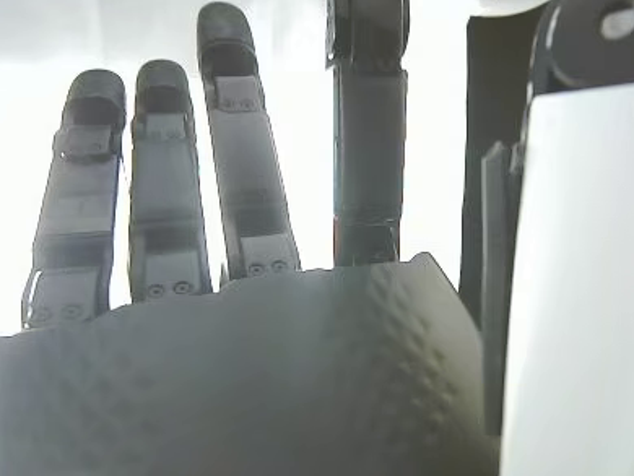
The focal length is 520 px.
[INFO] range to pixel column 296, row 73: 35.9 centimetres
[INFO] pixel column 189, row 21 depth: 30.1 centimetres
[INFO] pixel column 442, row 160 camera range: 46.3 centimetres
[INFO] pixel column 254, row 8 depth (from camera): 32.7 centimetres
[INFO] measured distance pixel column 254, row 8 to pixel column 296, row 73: 5.0 centimetres
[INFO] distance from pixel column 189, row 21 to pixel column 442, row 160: 25.1 centimetres
